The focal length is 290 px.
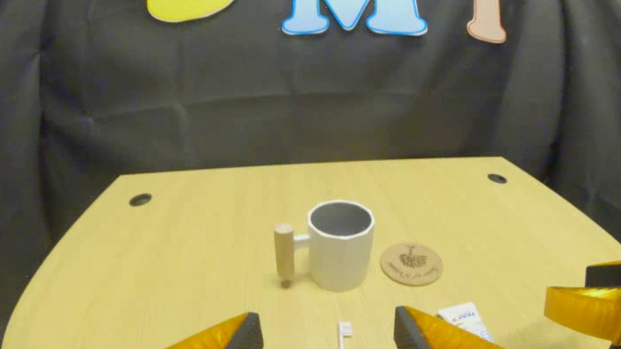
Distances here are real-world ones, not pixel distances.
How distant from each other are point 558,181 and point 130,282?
1.292 metres

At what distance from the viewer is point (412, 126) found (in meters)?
0.768

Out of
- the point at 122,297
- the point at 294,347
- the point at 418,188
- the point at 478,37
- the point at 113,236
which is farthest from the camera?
the point at 478,37

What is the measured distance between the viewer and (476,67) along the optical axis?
70.1 centimetres

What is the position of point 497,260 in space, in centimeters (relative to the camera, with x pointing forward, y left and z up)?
(35.9, -30.4, -15.7)

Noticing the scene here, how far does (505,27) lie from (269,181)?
95.4 centimetres

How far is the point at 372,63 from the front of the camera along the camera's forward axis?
707 mm

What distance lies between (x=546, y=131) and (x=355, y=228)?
995mm

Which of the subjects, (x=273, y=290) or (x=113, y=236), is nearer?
(x=273, y=290)

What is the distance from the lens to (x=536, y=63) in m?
0.682

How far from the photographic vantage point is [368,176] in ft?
2.137

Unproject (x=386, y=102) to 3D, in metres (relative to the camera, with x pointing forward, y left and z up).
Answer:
(0.744, -0.214, 0.234)

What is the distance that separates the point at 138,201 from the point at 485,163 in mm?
949

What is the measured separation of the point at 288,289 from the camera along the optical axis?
0.344 meters

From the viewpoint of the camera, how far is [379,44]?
68.5 centimetres

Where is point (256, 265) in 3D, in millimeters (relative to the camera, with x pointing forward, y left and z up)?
(387, 81, -151)

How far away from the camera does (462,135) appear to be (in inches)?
30.97

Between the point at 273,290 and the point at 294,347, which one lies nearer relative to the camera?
the point at 294,347

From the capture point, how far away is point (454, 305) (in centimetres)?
29.4

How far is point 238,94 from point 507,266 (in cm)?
76.4

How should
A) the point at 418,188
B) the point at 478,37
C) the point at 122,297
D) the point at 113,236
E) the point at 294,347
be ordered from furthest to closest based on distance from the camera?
1. the point at 478,37
2. the point at 418,188
3. the point at 113,236
4. the point at 122,297
5. the point at 294,347

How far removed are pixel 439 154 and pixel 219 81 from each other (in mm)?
699

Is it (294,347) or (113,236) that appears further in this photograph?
(113,236)
